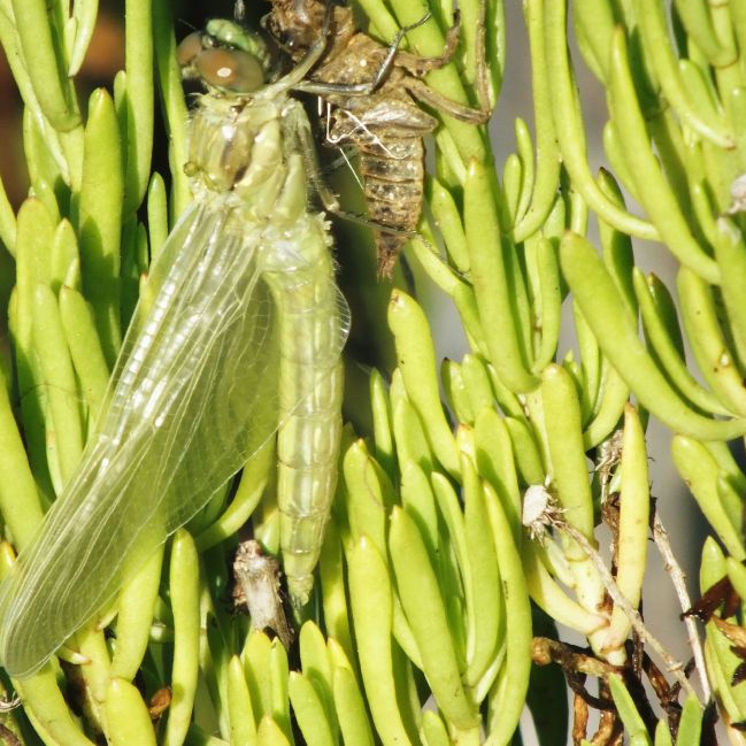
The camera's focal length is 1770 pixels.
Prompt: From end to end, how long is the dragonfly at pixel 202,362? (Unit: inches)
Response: 2.1 inches

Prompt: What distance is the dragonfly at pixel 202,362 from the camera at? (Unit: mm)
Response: 139 millimeters

